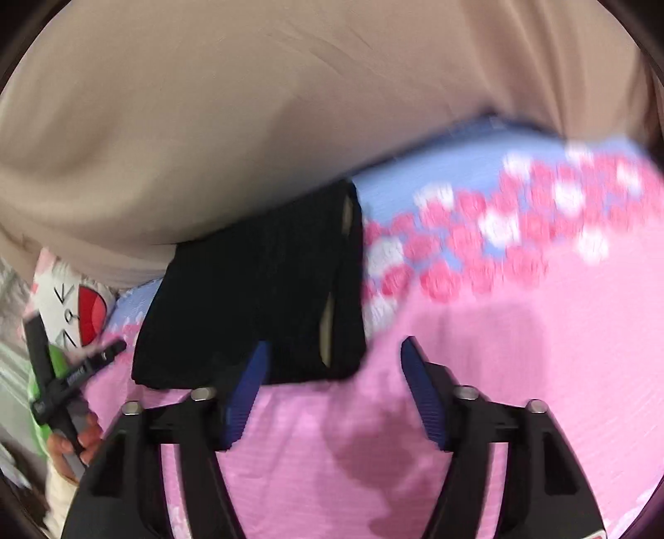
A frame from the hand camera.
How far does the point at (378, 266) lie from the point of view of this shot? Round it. about 23cm
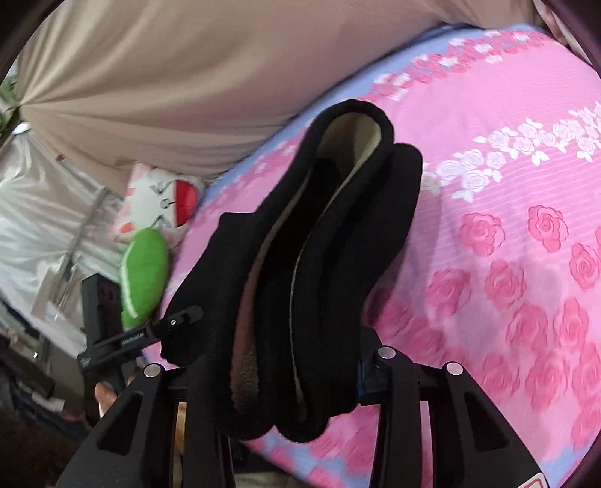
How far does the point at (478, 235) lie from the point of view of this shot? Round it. about 12cm
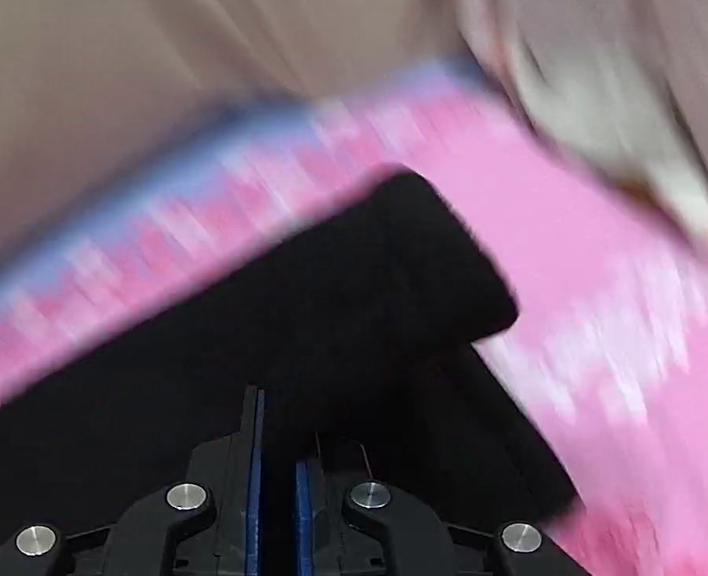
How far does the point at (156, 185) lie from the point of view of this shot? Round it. about 52cm
